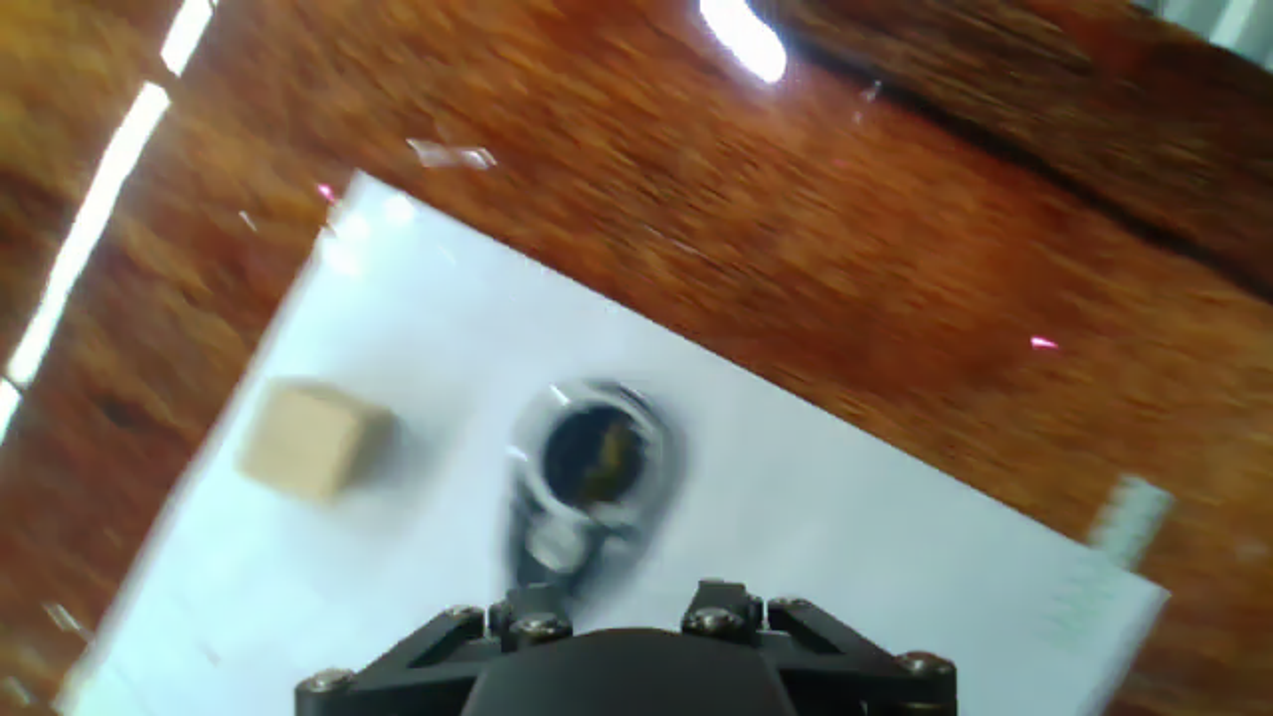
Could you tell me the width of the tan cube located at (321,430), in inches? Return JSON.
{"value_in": 1.5}
